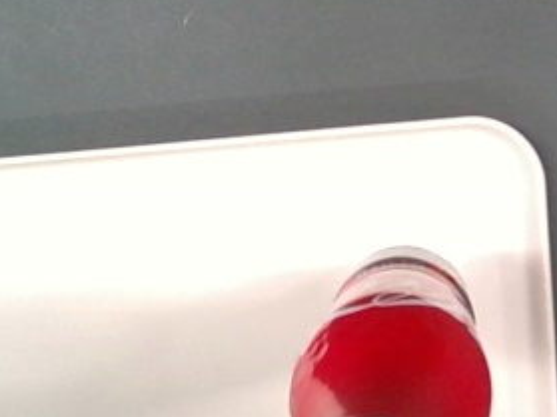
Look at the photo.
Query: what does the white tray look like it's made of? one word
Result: plastic
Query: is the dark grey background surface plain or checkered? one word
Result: plain
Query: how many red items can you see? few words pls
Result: just one
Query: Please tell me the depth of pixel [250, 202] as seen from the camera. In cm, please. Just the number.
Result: 36.2
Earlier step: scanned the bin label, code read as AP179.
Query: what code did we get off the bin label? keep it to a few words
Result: AP179
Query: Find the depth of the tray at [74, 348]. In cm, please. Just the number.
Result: 39.0
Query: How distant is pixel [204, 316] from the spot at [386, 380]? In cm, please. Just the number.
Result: 22.8
